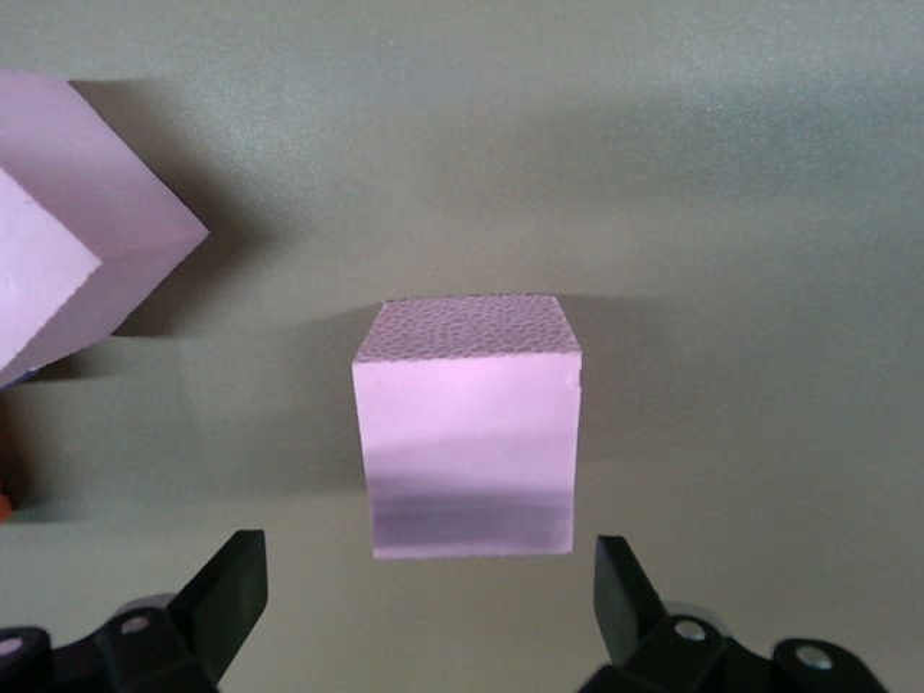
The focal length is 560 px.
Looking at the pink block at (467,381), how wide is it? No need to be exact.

2 inches

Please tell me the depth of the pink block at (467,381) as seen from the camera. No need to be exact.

6 inches

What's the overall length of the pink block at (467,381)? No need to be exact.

3 inches

